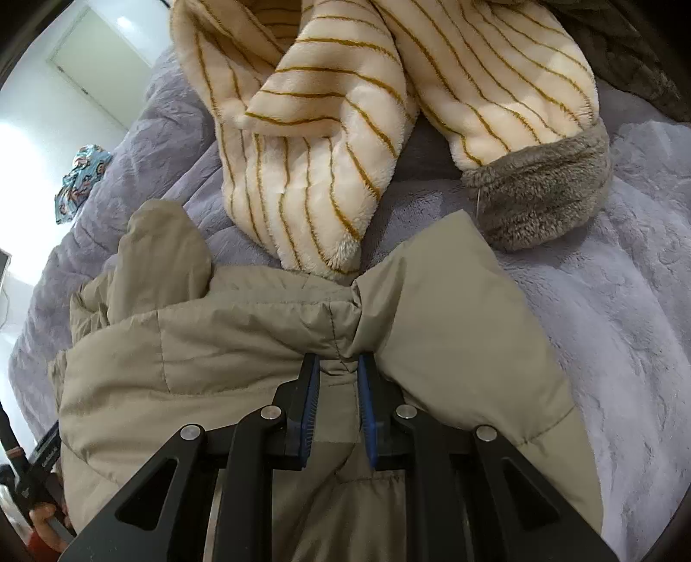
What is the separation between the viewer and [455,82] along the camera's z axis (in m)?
0.099

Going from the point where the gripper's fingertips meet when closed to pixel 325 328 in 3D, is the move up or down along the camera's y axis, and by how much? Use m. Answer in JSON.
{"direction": "up", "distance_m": 0.022}

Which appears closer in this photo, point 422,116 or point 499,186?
point 499,186

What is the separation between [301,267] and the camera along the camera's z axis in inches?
5.23

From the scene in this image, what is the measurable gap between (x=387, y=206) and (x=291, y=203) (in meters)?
0.053

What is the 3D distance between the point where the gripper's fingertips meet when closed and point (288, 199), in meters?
0.093

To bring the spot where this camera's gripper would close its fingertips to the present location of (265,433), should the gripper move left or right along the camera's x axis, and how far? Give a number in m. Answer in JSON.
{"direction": "left", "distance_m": 0.022}

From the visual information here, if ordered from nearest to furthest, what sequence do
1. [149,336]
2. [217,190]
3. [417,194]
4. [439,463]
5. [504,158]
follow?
[439,463], [504,158], [149,336], [417,194], [217,190]

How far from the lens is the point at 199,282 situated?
0.467ft

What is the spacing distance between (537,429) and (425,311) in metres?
0.063

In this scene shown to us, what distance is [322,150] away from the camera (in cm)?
13.5

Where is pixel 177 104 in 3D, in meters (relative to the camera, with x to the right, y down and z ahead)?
(-0.241, -0.282, 0.271)

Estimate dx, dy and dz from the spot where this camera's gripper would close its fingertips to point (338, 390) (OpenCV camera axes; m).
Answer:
(-0.001, 0.002, -0.030)

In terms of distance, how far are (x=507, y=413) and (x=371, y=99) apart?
146mm

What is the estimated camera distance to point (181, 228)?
144 millimetres

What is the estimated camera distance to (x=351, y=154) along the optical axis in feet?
0.387

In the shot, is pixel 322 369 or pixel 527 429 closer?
pixel 527 429

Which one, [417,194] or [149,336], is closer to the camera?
[149,336]

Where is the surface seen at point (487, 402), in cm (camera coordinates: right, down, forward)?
(5.0, 3.7, 7.4)

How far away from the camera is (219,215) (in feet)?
0.666

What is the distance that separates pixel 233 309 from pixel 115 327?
0.083m

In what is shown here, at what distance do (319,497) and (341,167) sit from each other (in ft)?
0.484

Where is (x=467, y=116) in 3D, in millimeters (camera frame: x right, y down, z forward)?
(65, -88, 100)

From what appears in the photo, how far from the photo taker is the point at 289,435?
69 mm

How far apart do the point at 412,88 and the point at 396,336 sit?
13.3 cm

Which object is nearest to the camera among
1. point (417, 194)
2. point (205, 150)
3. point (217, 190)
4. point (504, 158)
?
point (504, 158)

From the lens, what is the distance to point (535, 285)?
99 mm
